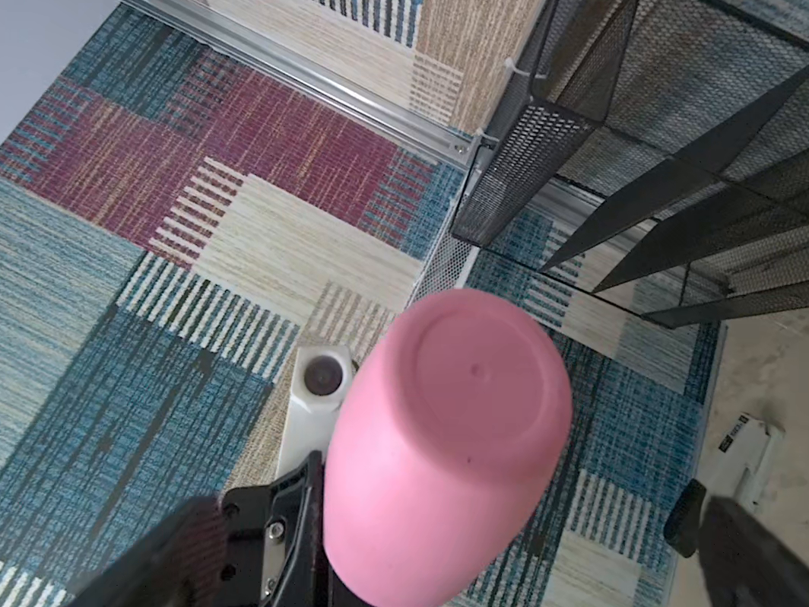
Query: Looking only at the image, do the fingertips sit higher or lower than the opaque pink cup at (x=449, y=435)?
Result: Lower.
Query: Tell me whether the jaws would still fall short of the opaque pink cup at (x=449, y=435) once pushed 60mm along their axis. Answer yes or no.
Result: No.
